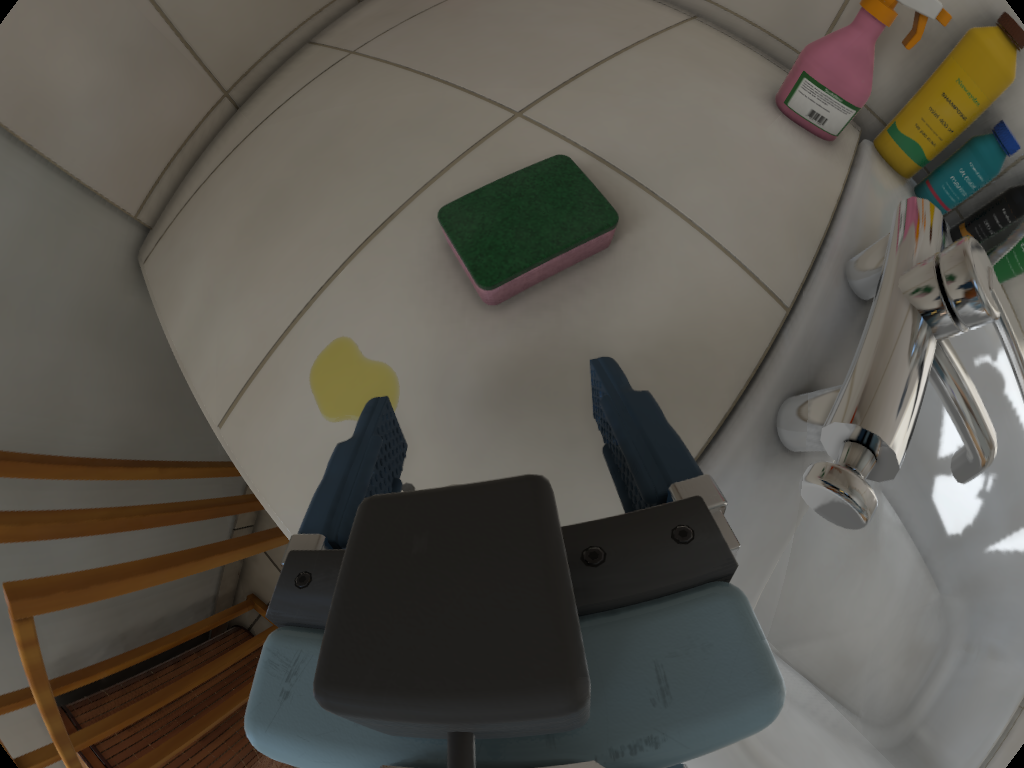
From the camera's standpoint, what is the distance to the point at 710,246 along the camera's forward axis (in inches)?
8.94

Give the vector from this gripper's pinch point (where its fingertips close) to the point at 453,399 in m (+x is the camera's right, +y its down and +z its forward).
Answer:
(-0.026, 0.000, 0.062)

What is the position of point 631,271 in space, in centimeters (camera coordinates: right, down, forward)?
(7.7, -7.2, 22.7)

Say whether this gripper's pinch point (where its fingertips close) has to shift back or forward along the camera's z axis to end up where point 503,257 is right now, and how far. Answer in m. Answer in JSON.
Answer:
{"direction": "forward", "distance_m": 0.042}

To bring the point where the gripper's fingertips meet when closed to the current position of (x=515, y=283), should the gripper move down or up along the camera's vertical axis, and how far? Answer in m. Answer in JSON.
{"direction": "up", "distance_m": 0.067}

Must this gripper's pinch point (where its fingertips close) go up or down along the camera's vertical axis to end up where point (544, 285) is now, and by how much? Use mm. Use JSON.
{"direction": "up", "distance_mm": 70}

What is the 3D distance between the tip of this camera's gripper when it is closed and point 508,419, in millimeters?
60

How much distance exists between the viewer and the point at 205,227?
26.3cm

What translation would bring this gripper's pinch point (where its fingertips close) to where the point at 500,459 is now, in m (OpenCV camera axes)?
(0.002, 0.034, 0.055)

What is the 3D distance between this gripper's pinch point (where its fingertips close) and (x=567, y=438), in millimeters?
71

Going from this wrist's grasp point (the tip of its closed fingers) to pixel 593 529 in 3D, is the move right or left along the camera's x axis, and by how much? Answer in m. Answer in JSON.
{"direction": "right", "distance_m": 0.024}

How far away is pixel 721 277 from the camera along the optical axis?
223 mm

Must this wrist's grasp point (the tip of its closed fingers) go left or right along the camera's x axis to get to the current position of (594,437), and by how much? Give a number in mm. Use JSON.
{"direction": "right", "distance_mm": 55}

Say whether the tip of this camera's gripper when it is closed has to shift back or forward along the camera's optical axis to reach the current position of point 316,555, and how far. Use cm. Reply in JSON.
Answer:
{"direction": "back", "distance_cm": 8.7}

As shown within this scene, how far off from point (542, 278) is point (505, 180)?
67 mm

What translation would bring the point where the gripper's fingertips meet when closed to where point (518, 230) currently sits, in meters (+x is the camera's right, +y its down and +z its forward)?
(0.012, -0.096, 0.045)

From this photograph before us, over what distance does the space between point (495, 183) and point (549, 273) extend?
0.066 m

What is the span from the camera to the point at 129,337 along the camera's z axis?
0.988 feet

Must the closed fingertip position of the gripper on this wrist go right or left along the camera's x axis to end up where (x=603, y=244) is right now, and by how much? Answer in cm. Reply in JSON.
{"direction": "right", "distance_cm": 6.5}

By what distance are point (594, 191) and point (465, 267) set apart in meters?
0.092
